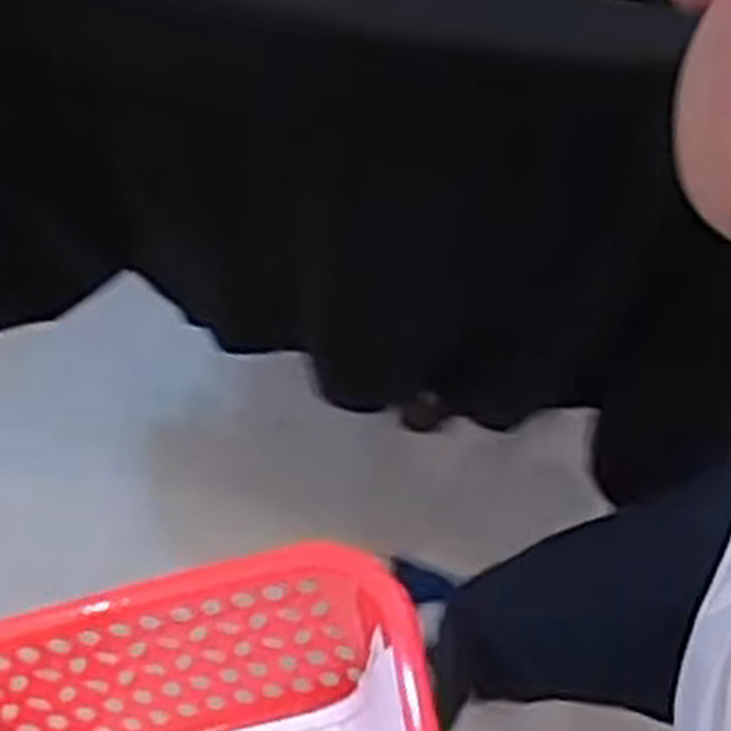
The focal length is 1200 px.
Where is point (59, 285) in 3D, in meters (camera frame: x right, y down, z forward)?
(-0.255, -0.068, 1.024)

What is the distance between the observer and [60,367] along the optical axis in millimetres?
1536

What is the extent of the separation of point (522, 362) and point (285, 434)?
559mm

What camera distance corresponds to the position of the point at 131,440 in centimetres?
154.3

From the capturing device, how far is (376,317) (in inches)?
38.55

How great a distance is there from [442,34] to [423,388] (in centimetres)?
48.1

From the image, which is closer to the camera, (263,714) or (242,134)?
(263,714)

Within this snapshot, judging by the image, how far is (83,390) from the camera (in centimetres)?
154.0

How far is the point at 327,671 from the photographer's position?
0.464 m

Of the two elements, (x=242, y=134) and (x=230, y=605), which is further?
(x=242, y=134)

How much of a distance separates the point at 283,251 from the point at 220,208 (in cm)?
6.3

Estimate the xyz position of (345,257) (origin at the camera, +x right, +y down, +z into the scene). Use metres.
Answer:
(-0.015, -0.085, 0.947)

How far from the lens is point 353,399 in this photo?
1028 millimetres

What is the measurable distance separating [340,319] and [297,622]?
554 millimetres

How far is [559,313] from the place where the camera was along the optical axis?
967 mm

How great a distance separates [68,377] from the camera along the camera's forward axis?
1538 millimetres

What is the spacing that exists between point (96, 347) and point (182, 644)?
3.713 ft

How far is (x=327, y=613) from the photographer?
436 mm

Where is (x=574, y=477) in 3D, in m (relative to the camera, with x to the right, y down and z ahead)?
(0.253, 0.134, 1.452)

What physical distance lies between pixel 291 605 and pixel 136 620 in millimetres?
55
